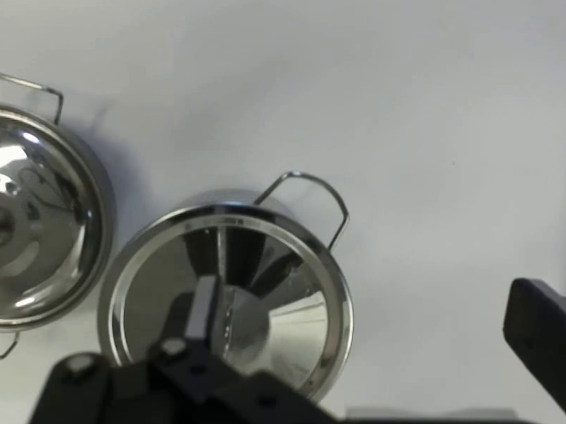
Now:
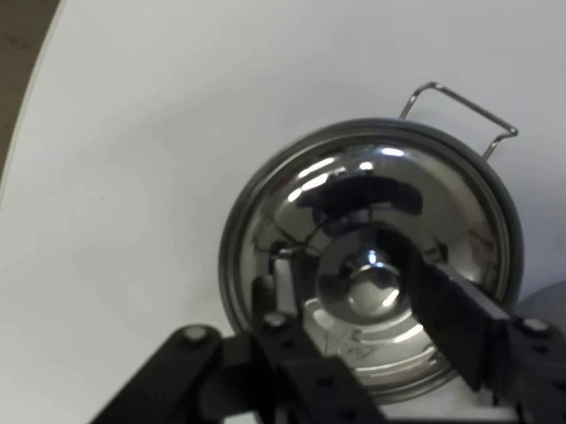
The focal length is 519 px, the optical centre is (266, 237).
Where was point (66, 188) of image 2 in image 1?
out of view
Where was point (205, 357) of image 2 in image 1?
on the gripper
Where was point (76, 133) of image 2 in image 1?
out of view
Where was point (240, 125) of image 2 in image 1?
out of view
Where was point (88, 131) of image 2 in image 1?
out of view
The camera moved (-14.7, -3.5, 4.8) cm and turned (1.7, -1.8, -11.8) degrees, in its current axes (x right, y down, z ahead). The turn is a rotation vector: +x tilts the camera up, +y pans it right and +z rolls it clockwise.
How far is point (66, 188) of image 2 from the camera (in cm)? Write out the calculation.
Match in image 1: out of view, so can't triangulate
Depth ≈ 22.0 cm
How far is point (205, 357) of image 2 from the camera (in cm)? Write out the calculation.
Match in image 1: it moves with the camera, so can't triangulate
Depth ≈ 11.0 cm
